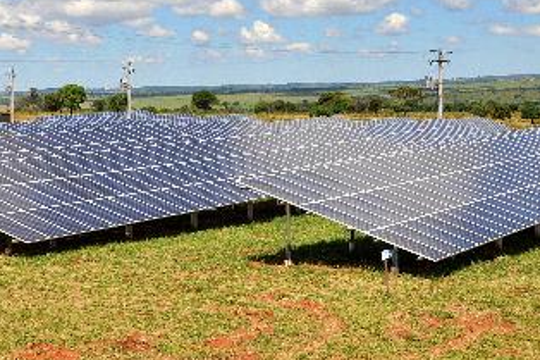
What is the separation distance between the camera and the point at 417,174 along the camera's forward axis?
126 feet

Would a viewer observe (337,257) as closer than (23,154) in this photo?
Yes

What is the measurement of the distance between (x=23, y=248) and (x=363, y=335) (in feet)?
53.8

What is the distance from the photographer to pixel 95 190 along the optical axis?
127ft

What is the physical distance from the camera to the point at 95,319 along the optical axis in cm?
2464

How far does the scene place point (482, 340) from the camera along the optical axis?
22933 mm

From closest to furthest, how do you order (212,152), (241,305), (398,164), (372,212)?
(241,305)
(372,212)
(398,164)
(212,152)

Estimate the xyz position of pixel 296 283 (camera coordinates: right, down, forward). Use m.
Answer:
(0.87, 3.39, 29.01)

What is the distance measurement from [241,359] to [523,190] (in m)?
20.9

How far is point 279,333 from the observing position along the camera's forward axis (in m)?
23.5

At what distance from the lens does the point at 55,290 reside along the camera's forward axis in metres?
27.9

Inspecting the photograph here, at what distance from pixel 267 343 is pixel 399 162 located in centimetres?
1922

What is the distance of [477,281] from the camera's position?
1144 inches

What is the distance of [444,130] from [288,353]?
51.8m

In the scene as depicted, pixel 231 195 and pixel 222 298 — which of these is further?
pixel 231 195

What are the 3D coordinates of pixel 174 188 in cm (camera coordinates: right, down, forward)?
(-447, 40, 4076)

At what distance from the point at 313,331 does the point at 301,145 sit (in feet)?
91.4

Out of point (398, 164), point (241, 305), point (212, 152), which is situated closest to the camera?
point (241, 305)

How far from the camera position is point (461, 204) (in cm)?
3440

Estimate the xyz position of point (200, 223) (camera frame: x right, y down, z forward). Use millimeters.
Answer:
(-3342, 2050, 41822)

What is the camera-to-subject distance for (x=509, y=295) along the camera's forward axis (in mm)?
27381

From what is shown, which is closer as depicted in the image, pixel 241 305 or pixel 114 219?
pixel 241 305

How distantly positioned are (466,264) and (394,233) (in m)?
3.68
